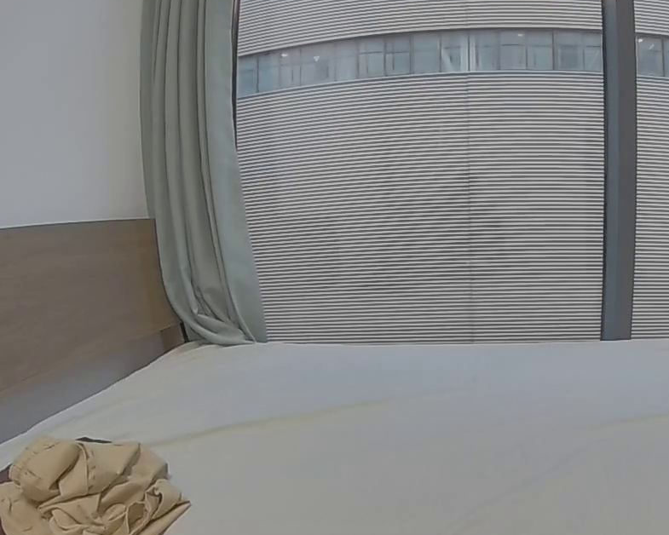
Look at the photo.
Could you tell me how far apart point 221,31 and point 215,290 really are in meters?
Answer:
~0.91m.
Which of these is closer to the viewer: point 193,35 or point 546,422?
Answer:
Point 546,422.
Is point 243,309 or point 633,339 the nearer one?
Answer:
Point 633,339.
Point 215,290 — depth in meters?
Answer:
~1.64m.
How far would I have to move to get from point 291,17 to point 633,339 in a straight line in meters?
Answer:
~1.72m.
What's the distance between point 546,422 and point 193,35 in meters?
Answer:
~1.68m.
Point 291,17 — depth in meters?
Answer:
~1.66m.
